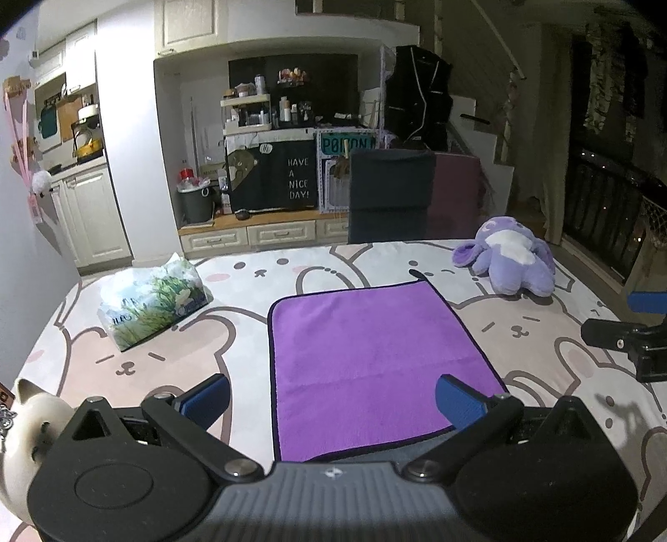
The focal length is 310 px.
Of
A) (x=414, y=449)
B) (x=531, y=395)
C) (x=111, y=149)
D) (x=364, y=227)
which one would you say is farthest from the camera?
(x=111, y=149)

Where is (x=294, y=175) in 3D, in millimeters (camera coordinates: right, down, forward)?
(-256, -884, 1995)

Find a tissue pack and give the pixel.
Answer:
(152,302)

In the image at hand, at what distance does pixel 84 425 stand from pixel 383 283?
52.2 centimetres

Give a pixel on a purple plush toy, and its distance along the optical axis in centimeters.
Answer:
[507, 263], 50.9 centimeters

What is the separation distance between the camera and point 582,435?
0.213 ft

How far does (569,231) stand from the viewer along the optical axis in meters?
2.37

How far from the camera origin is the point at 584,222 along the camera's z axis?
214.3cm

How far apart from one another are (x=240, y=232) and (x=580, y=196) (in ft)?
9.96

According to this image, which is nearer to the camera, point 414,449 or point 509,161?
point 414,449

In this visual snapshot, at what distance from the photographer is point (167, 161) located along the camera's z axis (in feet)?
5.69

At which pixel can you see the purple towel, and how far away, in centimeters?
(375, 367), 39.5 centimeters

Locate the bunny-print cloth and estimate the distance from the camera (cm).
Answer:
(250, 292), 53.5 cm

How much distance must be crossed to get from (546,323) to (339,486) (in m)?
0.56

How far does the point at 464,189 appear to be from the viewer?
188.4 centimetres

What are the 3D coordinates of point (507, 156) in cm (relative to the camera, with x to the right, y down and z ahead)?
(143.7, -120.8, 204.6)

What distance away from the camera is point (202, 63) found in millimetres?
1631

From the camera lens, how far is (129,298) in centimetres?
40.5

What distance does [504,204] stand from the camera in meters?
2.25

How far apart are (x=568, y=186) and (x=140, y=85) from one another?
3.62 metres

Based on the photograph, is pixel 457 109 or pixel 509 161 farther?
pixel 509 161
